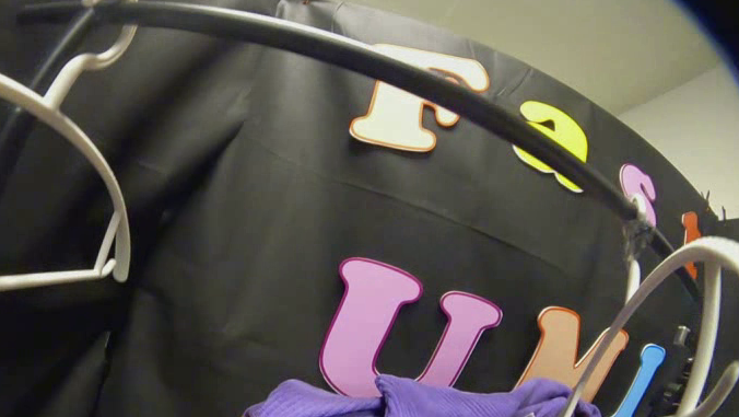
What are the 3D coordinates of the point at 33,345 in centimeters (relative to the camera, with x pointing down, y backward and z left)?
(17.8, -24.0, 39.3)

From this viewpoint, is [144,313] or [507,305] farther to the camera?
[507,305]

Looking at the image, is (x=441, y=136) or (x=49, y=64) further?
(x=441, y=136)

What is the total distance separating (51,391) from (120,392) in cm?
14.1

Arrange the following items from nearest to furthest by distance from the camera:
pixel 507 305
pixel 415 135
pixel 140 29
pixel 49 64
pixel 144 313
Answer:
pixel 49 64 < pixel 140 29 < pixel 144 313 < pixel 507 305 < pixel 415 135

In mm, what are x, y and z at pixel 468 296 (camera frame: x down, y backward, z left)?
(160, -573, -178)

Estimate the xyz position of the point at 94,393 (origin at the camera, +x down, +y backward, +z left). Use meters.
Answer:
(0.360, -0.379, 0.456)

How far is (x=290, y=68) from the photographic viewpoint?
0.687 metres

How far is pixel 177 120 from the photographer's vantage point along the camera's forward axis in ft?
1.450

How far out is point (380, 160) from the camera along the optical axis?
25.47 inches

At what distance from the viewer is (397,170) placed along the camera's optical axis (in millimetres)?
642

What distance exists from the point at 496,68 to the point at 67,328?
41.46 inches

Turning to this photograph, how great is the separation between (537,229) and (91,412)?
0.916m

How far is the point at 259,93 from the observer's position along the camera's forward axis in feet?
2.104

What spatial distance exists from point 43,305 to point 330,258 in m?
0.441

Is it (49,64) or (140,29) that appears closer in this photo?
(49,64)

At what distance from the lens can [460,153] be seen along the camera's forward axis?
0.666 meters

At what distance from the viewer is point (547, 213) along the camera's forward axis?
63.7cm

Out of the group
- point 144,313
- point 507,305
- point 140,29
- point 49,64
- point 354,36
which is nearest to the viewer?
point 49,64

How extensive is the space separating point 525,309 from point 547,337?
7.8cm

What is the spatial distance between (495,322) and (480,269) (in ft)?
0.350

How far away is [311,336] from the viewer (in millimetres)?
525

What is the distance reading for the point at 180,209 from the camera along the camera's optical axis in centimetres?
52.8
